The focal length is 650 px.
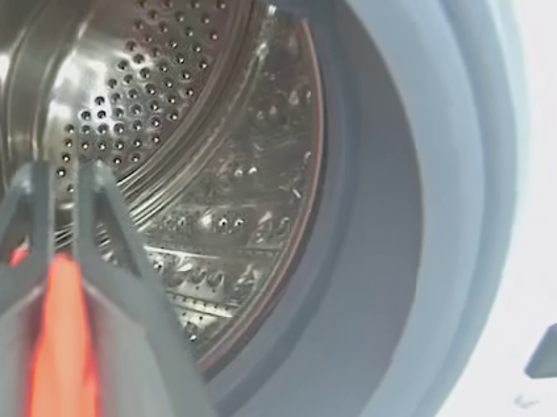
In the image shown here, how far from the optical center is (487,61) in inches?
6.97

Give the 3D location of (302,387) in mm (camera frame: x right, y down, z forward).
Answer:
(7, 69, 275)

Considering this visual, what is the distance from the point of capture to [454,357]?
23.3cm

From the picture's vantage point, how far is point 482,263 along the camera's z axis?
0.216 metres

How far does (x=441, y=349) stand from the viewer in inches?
9.02

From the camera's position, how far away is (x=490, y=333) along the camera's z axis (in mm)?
239

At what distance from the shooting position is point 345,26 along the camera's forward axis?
165mm

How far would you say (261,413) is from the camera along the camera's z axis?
290 millimetres

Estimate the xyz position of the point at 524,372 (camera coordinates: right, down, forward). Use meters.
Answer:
(0.078, 0.054, 0.254)

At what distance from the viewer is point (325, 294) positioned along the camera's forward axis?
26.6 cm

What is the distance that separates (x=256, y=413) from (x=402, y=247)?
114mm

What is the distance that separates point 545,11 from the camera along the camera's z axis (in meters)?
0.177

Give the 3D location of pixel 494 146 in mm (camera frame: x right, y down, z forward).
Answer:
(54, -17, 193)
